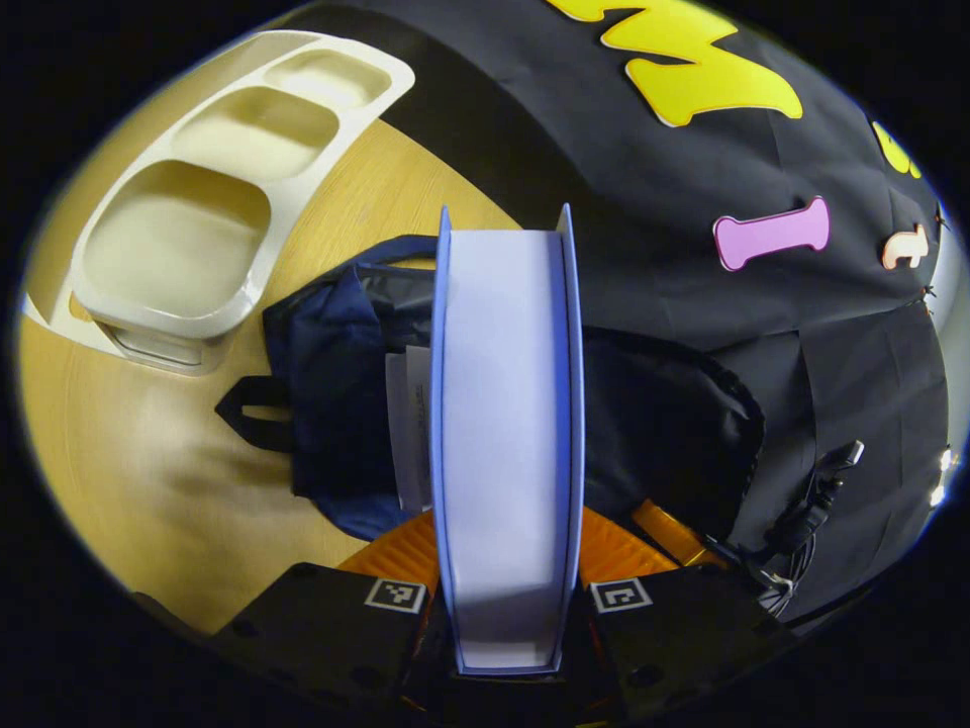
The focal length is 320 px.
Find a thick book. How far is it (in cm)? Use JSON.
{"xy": [505, 426], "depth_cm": 9.1}
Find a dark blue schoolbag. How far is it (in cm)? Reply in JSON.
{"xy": [336, 405], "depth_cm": 23.3}
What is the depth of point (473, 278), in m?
0.099
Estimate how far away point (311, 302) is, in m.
0.224
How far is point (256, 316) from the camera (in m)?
0.199
